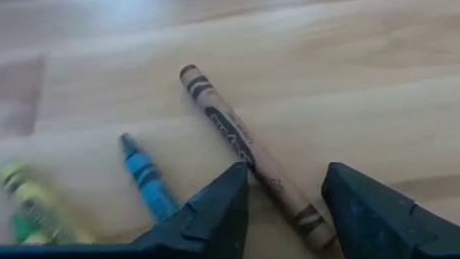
Operator: L/R offset to the blue crayon at pixel (144, 171) from the tips in millimetres? Digits only. Use signs: + is right.
Robot: -46
Operator: Please say distance from gripper finger tip until the yellow-green crayon at pixel (32, 208). In millimetres, please. Digits only.
Robot: 80
